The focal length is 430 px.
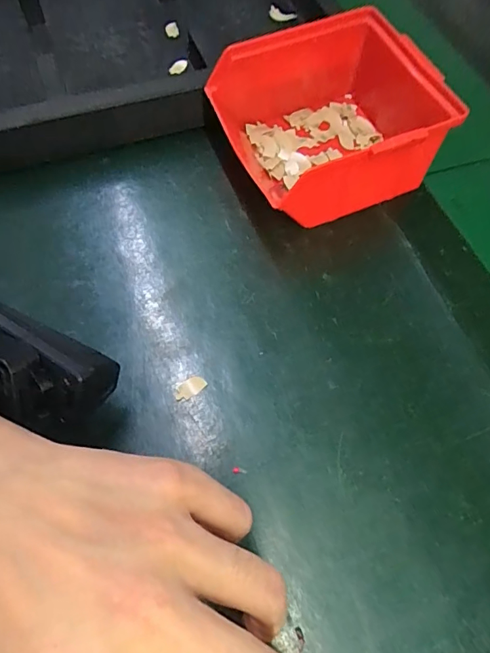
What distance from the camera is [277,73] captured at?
31.2 cm

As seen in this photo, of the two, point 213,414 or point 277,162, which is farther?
point 277,162

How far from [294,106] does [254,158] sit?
6.4 centimetres

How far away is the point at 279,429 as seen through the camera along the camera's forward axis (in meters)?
0.243

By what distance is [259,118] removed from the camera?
34.2cm

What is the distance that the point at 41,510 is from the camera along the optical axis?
0.143 m

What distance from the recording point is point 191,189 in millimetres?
318

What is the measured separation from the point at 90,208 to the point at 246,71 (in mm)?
145

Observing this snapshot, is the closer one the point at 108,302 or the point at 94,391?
the point at 94,391

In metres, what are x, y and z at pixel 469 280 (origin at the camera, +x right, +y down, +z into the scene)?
(0.151, -0.030, 0.288)

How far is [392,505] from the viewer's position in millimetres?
230

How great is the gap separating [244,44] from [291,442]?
254 mm

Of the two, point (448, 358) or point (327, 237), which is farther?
point (327, 237)

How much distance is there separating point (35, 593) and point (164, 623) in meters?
0.040

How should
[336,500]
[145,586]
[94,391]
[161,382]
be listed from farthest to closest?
1. [161,382]
2. [336,500]
3. [94,391]
4. [145,586]

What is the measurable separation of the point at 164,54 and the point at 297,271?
220 millimetres

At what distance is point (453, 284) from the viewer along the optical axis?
28.6 cm

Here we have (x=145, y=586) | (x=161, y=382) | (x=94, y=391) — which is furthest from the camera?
(x=161, y=382)

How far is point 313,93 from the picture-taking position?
1.110 feet

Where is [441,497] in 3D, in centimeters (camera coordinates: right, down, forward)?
(10.7, 9.3, 23.3)

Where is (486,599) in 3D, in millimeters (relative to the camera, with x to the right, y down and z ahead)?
(121, 137, 214)

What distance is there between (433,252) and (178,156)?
0.200m

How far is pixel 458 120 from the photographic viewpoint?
260 millimetres
